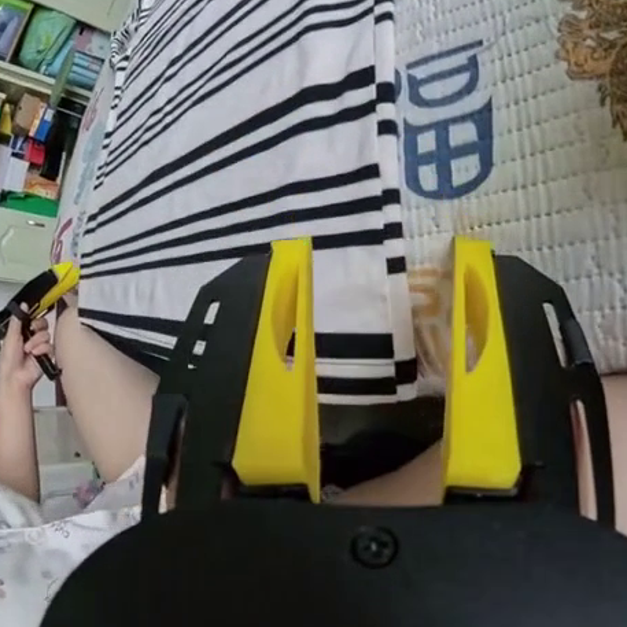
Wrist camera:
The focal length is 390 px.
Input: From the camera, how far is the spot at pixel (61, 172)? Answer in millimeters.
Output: about 2399 mm
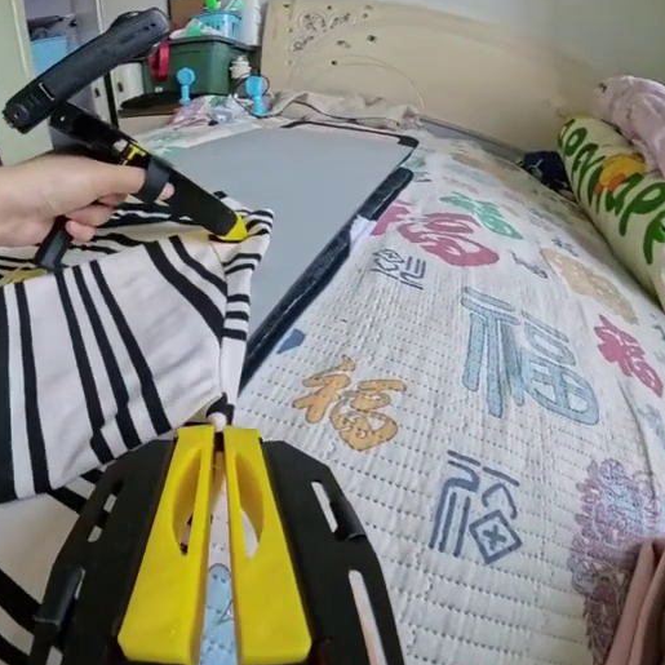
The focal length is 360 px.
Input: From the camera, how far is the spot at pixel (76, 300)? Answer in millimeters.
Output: about 261 mm
